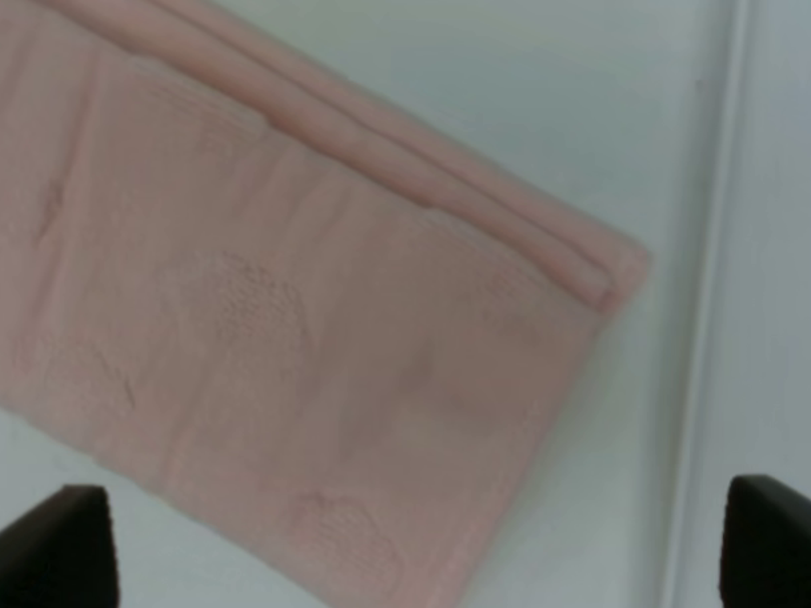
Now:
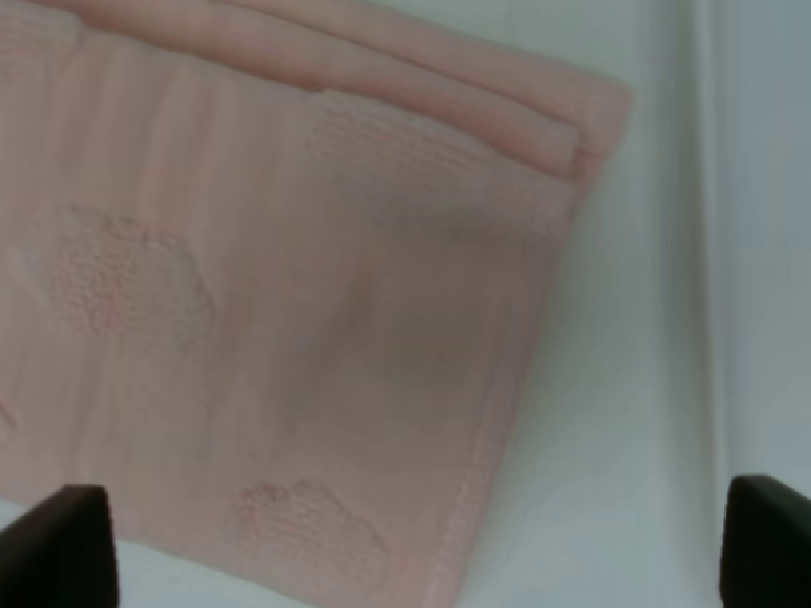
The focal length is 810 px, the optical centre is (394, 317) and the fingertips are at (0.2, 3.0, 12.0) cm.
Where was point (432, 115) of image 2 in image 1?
[506, 242]
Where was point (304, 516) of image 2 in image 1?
[342, 525]
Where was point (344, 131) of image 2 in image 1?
[441, 240]
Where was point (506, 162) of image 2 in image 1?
[553, 287]
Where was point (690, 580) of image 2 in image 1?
out of view
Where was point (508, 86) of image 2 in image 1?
[561, 232]
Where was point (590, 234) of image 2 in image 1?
[603, 355]
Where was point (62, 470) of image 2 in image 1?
[161, 449]
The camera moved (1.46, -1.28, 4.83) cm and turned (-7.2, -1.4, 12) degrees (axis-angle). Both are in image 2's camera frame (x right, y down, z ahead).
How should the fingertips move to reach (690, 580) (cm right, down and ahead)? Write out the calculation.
Match in image 1: out of view, so can't triangulate
Depth ≈ 20.0 cm
Right of the camera = (x - centre x) × depth / focal length = (690 - 394) × 20.0 / 810 = 7.3 cm
Down from the camera = (y - centre y) × depth / focal length = (580 - 317) × 20.0 / 810 = 6.5 cm
From the fingertips = (right, down, depth) - fingertips = (7.3, 6.5, 20.0) - (0.2, 3.0, 12.0) = (7.1, 3.5, 8.0) cm
If I closed now, would that point be between the fingertips? no
